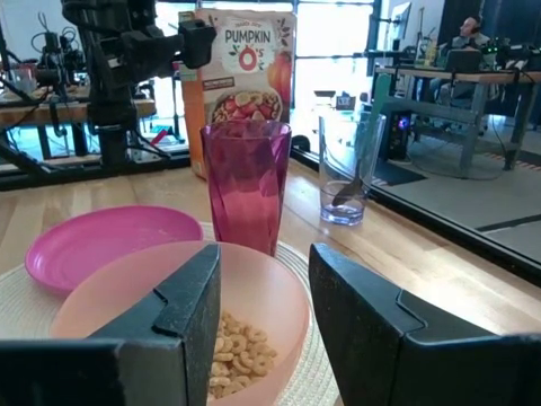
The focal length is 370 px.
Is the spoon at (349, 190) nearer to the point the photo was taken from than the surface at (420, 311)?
No.
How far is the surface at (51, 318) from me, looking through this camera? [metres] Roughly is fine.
Roughly 0.31m.
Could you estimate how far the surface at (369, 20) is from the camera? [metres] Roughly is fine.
Around 4.27m.
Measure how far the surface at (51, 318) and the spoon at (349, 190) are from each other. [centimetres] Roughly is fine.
I'd say 37cm.
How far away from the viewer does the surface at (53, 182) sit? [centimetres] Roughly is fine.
Looks like 64cm.
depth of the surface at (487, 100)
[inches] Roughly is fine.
The depth is 117in.
